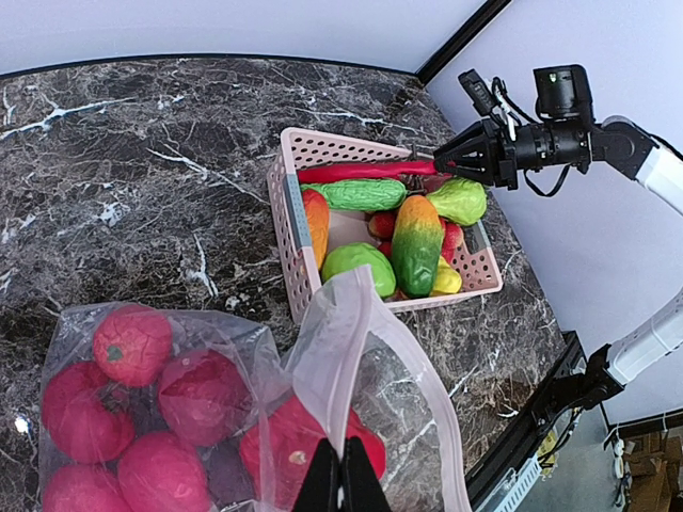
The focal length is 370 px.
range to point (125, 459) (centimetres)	20.2
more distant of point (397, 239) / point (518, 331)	point (518, 331)
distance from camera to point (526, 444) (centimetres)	48.7
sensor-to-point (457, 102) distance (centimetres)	80.4
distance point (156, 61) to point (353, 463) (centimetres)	54.8
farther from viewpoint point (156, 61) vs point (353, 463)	point (156, 61)
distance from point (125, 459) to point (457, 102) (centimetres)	91.3
